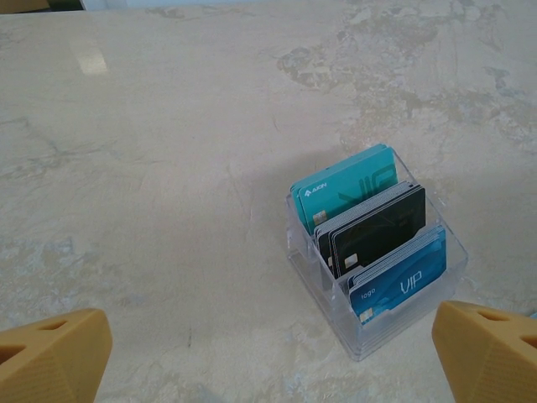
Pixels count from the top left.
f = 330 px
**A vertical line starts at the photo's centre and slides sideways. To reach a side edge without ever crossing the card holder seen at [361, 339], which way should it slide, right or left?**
left

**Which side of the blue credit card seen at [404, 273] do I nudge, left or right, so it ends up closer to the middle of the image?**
right

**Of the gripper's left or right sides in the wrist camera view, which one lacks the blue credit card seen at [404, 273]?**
left

